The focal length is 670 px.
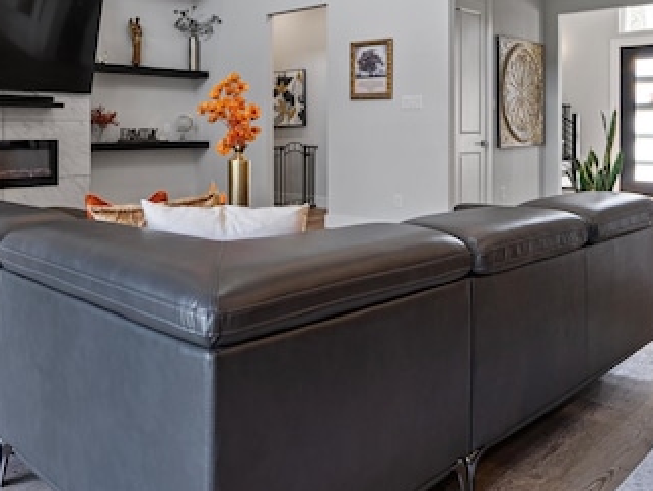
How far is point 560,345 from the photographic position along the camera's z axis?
230cm

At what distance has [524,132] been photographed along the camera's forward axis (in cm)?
735

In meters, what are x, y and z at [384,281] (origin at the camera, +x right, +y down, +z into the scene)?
(0.12, 0.07, 1.50)

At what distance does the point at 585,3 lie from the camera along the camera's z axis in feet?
23.5

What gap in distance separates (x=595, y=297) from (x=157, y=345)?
5.67 feet

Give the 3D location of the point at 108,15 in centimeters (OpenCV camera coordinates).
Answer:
(-240, -254, 694)

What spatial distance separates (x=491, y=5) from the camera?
21.8 feet

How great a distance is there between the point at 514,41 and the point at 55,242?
636cm

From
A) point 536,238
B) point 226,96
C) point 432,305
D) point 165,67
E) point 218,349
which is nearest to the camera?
point 218,349

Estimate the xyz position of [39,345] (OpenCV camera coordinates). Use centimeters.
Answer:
(-70, 25, 158)

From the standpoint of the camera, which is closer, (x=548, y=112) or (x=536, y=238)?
(x=536, y=238)

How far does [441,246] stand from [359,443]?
1.66ft

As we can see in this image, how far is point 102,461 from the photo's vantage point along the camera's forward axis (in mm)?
1435

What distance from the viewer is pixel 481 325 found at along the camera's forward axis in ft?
6.18

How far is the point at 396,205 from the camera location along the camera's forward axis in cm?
654

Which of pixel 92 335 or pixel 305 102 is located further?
pixel 305 102

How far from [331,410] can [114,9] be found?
672 centimetres

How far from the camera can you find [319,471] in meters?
1.43

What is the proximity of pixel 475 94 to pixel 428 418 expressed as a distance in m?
5.37

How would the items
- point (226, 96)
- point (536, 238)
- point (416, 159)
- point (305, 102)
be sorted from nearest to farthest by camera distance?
point (536, 238)
point (226, 96)
point (416, 159)
point (305, 102)

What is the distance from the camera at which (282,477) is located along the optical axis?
1346 millimetres

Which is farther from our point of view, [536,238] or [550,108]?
[550,108]

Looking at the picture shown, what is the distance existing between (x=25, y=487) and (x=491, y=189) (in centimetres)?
579
